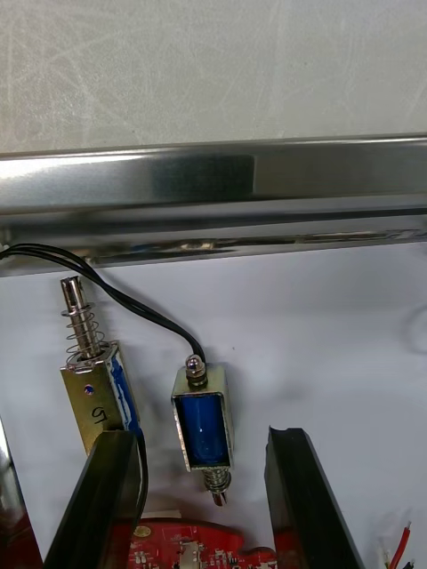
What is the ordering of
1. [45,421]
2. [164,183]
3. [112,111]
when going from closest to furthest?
[164,183]
[112,111]
[45,421]

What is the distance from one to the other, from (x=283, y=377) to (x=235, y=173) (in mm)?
73

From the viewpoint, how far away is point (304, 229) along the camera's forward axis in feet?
0.32

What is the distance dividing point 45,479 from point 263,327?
0.10 m

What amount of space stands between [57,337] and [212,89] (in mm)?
86

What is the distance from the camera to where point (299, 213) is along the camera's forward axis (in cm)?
8.4

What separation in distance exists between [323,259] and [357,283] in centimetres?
1.4

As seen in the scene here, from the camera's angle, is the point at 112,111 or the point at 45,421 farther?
the point at 45,421

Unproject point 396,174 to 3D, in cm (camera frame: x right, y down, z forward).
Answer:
(3.9, -2.1, 7.0)

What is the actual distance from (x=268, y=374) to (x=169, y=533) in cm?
6.1

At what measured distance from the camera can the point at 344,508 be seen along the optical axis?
0.428 ft

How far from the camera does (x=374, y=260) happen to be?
0.11 m

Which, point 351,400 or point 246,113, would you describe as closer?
point 246,113

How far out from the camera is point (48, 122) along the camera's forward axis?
0.10m

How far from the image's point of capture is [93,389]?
9.7 cm

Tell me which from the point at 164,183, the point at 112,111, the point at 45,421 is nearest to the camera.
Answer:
the point at 164,183

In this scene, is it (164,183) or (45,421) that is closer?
(164,183)

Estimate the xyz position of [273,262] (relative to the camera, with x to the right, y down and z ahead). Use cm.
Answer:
(2.1, -0.4, 10.5)

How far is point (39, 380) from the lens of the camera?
0.372 ft

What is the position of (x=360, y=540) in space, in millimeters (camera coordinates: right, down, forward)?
(61, 103, 135)

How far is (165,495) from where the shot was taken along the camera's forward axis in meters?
0.13

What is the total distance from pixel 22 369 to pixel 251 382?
0.07m

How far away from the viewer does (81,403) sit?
9.8cm
